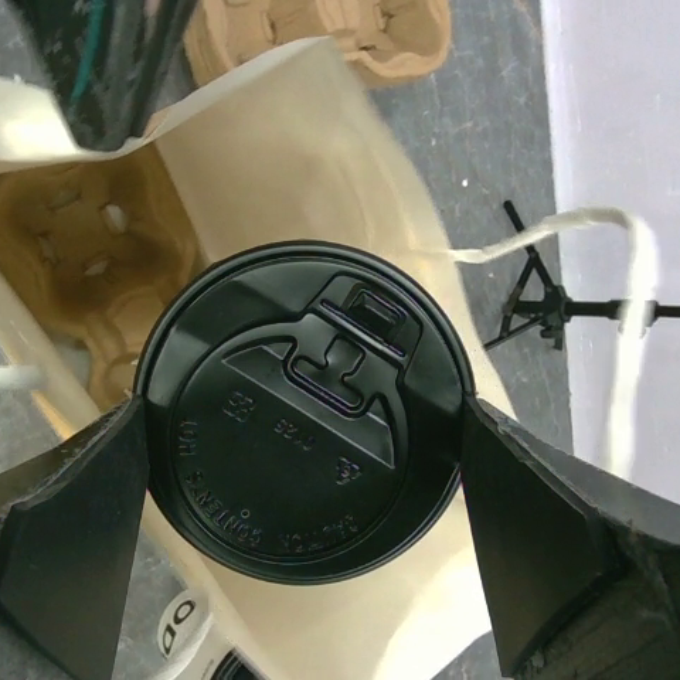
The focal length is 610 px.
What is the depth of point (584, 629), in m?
0.081
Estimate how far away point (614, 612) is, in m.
0.073
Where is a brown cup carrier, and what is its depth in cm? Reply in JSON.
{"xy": [388, 31], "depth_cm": 46.6}
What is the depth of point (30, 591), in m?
0.082
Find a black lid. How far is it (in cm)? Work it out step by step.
Position in the image: (305, 383)
Opposite edges: (273, 579), (327, 244)
Apparent span = sqrt((327 - 273)^2 + (579 - 244)^2) = 339 px
True span: about 8.3 cm
Depth = focal length * true span / apparent span = 610 * 8.3 / 339 = 14.9 cm
